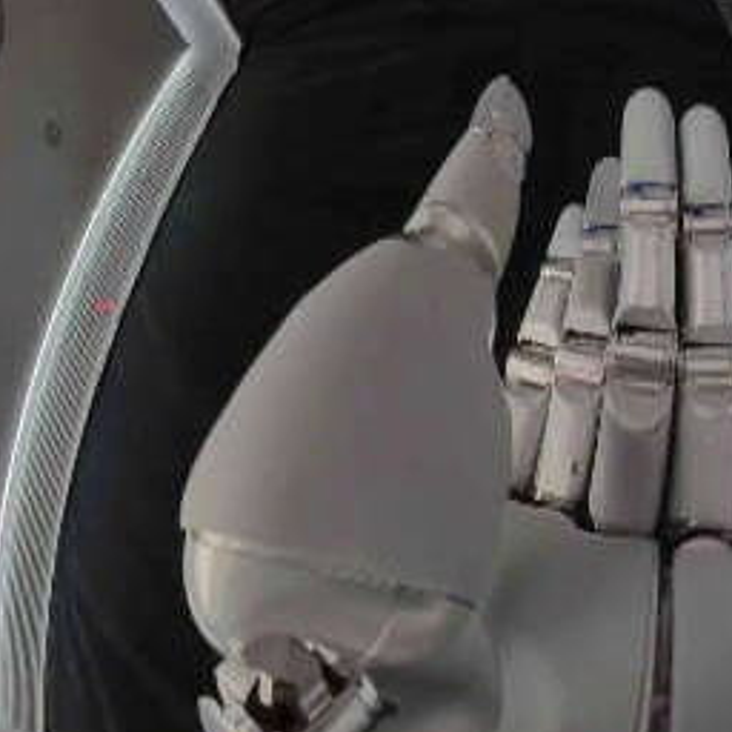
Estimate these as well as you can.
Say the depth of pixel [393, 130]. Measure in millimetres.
949
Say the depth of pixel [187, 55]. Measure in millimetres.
1216
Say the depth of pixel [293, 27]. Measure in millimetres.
1432
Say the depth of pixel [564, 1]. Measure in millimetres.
805
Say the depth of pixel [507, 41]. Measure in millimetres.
860
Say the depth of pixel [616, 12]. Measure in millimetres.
711
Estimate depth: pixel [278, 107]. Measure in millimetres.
1240
